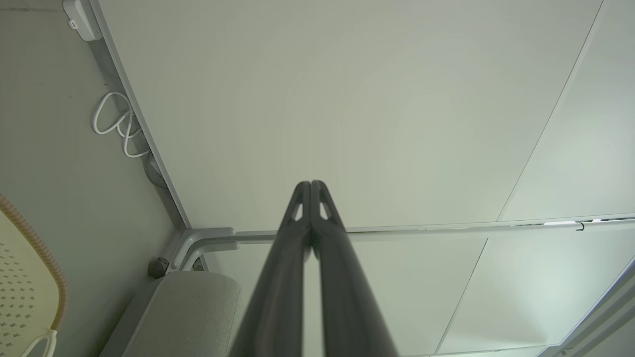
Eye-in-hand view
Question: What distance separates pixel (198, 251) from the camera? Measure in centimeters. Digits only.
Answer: 95.1

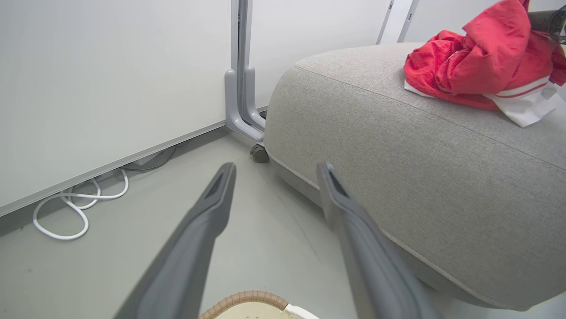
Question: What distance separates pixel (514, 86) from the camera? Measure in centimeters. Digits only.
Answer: 24.7

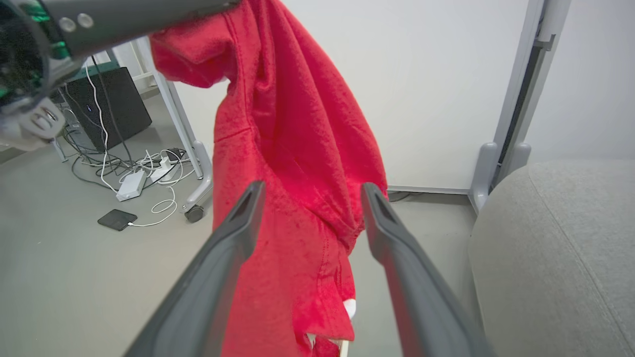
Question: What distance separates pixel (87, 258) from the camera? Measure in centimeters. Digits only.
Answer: 80.9

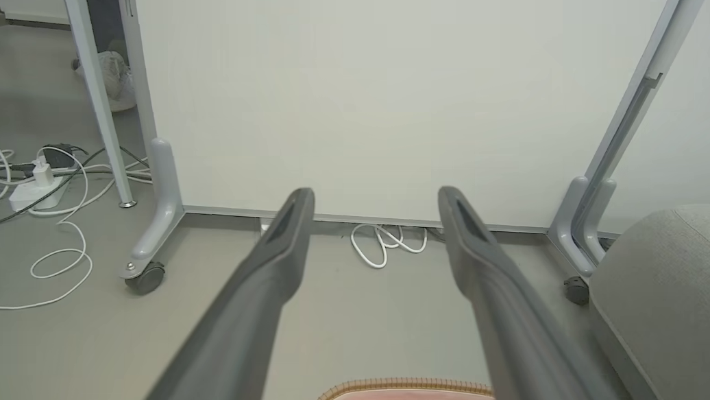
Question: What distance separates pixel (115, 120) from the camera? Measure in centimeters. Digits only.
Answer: 131.8

